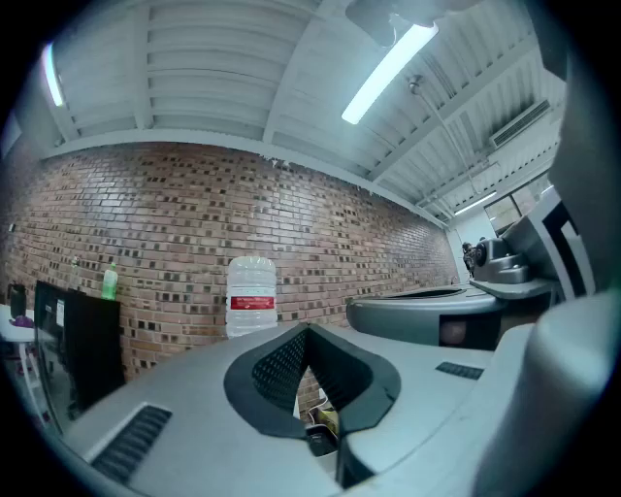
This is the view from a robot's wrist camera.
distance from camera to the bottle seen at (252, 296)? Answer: 586 mm.
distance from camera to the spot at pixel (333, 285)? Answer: 1167 mm.
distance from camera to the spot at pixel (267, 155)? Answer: 1648 mm.
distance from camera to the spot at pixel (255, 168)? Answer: 1472 mm.
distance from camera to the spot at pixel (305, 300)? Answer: 1003 mm.
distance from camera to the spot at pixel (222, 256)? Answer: 895 mm.
